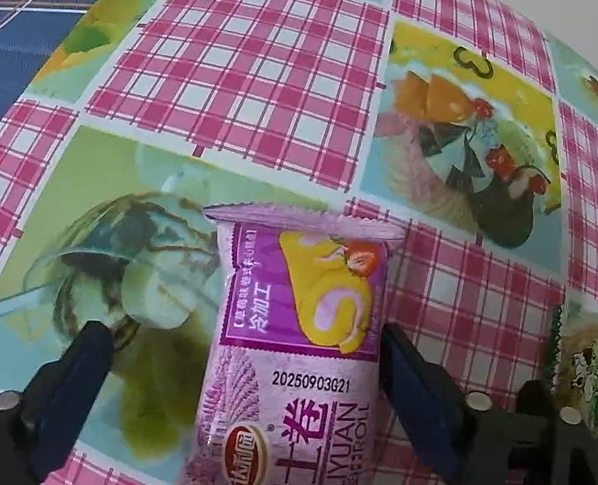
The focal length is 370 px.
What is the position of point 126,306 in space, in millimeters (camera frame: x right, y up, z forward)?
(-58, -23, 114)

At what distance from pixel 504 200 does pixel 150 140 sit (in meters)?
0.16

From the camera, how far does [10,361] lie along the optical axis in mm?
97

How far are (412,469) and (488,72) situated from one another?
0.653 feet

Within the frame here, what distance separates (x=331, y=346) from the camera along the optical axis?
3.47 inches

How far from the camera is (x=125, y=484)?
3.61 inches

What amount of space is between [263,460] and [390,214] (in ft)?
0.33

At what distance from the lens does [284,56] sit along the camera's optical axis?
157mm

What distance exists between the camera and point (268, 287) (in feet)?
0.30

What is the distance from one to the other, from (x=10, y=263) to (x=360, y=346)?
5.12 inches

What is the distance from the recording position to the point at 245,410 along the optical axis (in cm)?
8.0

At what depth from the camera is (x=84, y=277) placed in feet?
0.38

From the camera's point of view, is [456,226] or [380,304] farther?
[456,226]

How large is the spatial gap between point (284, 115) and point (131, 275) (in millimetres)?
89

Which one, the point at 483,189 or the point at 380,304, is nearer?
the point at 380,304

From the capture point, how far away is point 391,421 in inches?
4.54

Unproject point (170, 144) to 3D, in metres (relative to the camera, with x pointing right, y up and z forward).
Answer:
(-0.051, 0.039, 0.136)

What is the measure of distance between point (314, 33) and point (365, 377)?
0.521ft

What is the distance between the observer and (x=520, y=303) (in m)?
0.14

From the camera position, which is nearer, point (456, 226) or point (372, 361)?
point (372, 361)

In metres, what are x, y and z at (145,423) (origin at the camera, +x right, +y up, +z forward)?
(-0.048, -0.060, 0.101)

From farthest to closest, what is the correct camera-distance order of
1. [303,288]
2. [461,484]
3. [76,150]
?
[76,150] → [303,288] → [461,484]

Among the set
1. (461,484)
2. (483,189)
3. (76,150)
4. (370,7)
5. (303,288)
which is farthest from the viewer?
(370,7)
